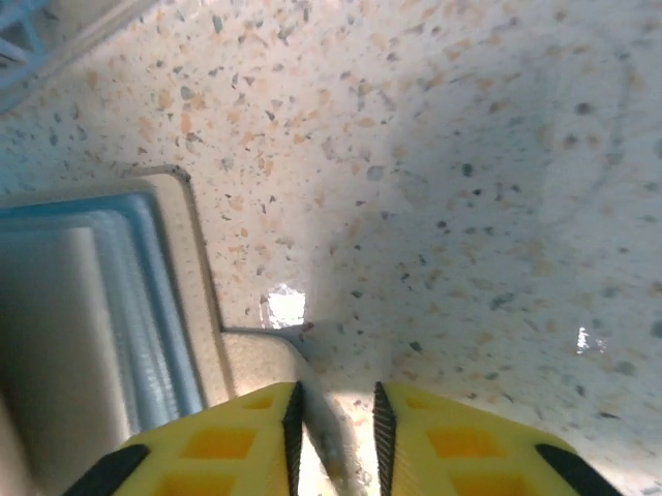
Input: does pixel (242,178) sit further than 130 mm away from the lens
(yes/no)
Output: No
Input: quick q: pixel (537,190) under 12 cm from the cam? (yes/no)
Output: Yes
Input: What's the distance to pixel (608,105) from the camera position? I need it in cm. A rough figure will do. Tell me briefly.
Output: In this image, the depth of pixel (608,105) is roughly 7 cm.
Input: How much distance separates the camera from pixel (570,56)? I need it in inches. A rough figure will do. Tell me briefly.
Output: From the viewpoint of this photo, pixel (570,56) is 3 in away.
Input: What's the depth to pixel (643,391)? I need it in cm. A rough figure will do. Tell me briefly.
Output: Pixel (643,391) has a depth from the camera of 8 cm.
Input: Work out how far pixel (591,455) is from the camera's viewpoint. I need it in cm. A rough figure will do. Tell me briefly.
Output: The camera is separated from pixel (591,455) by 9 cm.
